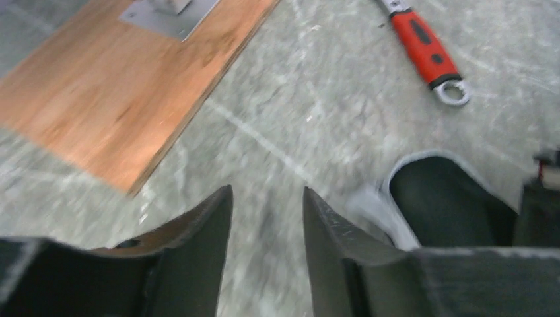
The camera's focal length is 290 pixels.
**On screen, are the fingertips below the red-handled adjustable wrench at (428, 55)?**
yes

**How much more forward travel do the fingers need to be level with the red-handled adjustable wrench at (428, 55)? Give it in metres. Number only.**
0.187

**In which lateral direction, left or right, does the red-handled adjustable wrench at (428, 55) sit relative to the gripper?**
right

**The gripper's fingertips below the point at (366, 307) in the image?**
no

